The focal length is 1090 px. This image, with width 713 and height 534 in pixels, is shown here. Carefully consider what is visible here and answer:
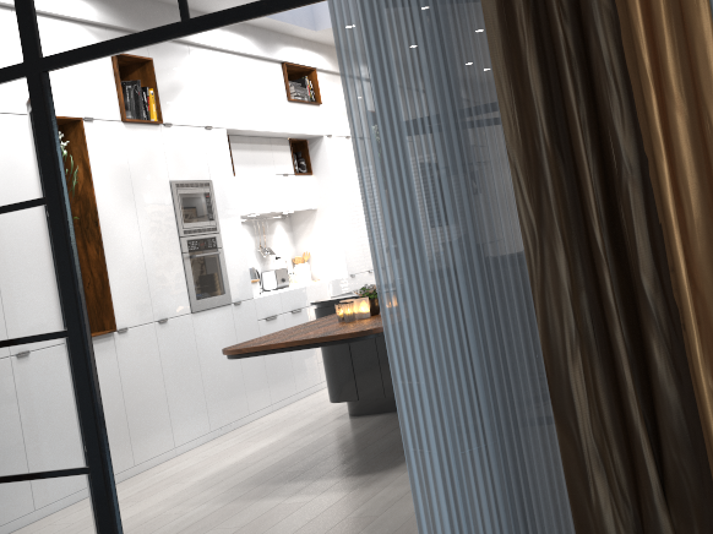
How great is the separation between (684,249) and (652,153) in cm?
29

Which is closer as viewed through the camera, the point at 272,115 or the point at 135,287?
the point at 135,287

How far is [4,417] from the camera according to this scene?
4384mm

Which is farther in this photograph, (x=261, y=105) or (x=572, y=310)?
(x=261, y=105)

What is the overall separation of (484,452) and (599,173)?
0.92 m

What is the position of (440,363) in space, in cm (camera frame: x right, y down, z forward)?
(26, 30, 340)

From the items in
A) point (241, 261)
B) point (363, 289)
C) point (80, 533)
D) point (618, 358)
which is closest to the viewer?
point (618, 358)

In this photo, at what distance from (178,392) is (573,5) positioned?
5.45 m

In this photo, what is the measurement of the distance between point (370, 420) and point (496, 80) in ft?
16.4

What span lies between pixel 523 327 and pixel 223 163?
604 cm

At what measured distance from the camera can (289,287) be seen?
10.6m

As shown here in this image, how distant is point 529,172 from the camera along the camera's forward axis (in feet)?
10.1

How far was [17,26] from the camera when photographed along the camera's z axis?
4.22 meters

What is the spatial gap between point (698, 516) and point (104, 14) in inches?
107

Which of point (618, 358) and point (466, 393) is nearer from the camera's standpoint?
point (618, 358)

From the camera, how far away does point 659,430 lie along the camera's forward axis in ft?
10.0

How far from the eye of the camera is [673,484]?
305cm

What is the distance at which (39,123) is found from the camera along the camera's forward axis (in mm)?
4198

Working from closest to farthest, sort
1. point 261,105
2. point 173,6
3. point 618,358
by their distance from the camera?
point 618,358 < point 173,6 < point 261,105

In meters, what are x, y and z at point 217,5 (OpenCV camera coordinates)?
(-0.50, -0.94, 3.88)

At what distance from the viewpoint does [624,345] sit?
3.03 metres

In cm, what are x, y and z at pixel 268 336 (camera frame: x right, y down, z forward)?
(-52, 41, 664)

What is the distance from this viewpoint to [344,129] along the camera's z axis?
37.6 ft
